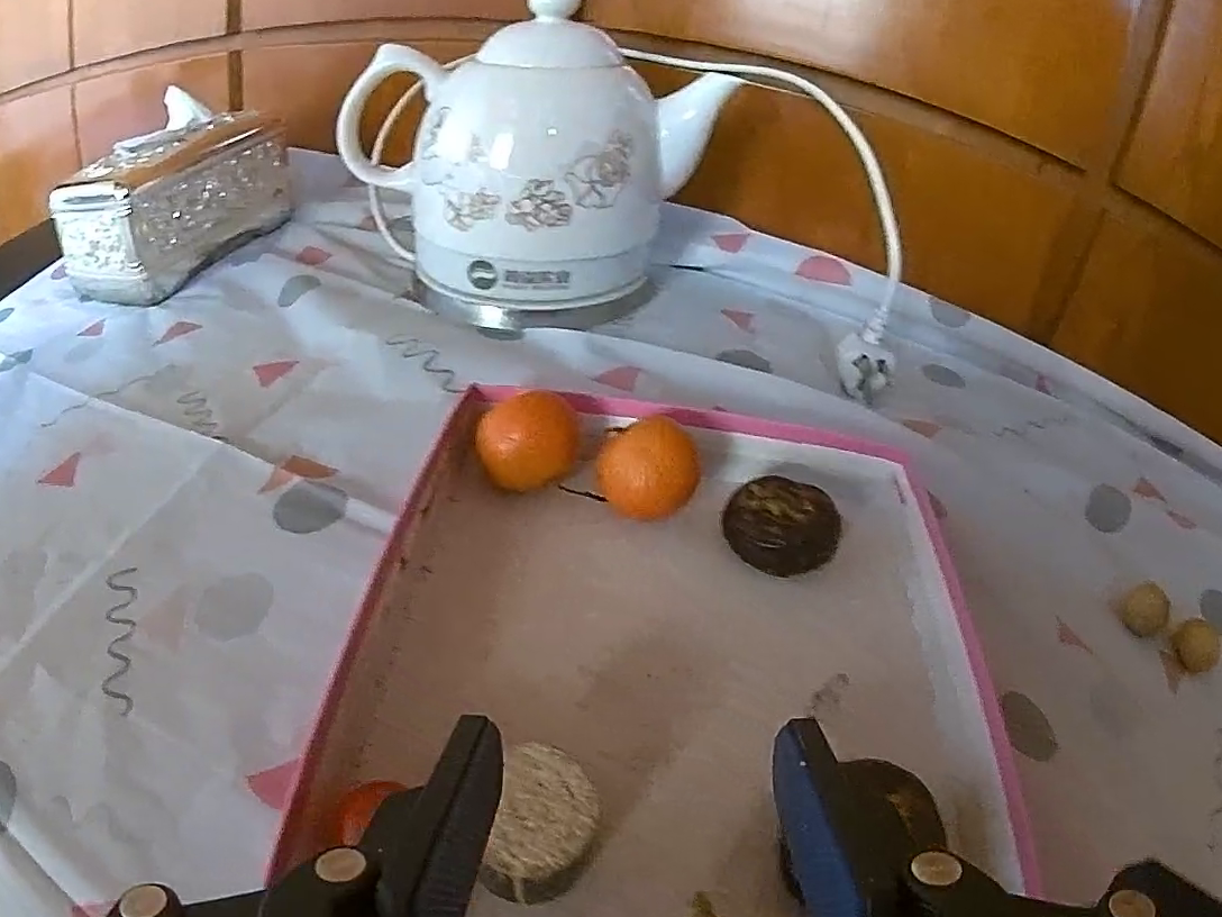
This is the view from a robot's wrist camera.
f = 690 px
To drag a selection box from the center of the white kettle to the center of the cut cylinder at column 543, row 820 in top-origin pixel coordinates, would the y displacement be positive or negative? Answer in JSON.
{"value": "positive"}

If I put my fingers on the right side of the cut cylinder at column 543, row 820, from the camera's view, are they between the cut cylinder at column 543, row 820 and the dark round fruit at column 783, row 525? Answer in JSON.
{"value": "yes"}

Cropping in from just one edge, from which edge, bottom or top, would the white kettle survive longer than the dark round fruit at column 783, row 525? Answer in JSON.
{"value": "bottom"}

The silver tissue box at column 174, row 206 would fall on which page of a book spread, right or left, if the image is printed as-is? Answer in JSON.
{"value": "left"}

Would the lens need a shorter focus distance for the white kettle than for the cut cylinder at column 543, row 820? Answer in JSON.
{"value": "no"}

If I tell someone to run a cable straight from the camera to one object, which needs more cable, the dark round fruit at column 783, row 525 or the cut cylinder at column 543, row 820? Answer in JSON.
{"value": "the dark round fruit"}

